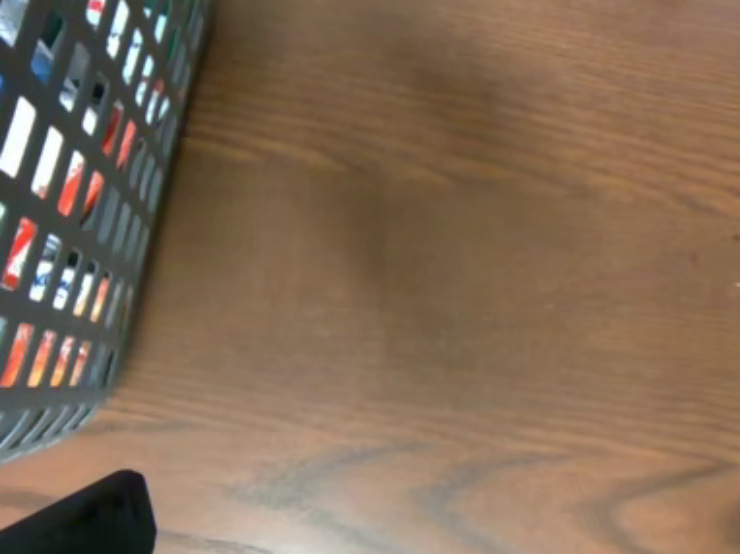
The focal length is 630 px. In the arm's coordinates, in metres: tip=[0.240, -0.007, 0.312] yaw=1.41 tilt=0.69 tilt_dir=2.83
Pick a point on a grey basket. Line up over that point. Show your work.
Grey basket: pixel (8, 287)
Going straight down, the gripper lands at: (376, 448)
Offset right in the picture ≈ -0.137 m
Offset up in the picture ≈ 0.059 m
Picture right, in the arm's axes = (cos(yaw), sin(yaw)) = (cos(1.41), sin(1.41)) = (0.160, 0.987)
Picture up, in the arm's axes = (-sin(yaw), cos(yaw)) = (-0.987, 0.160)
Move = offset right · picture right + offset up · picture up = -0.137 · (0.160, 0.987) + 0.059 · (-0.987, 0.160) = (-0.080, -0.126) m
Goal = tip + move = (0.240, -0.007) + (-0.080, -0.126) = (0.160, -0.133) m
Length of the move = √((-0.080)² + (-0.126)²) = 0.149 m
Lined up before the move (within 0.02 m)? 0.149 ≥ 0.02, so no
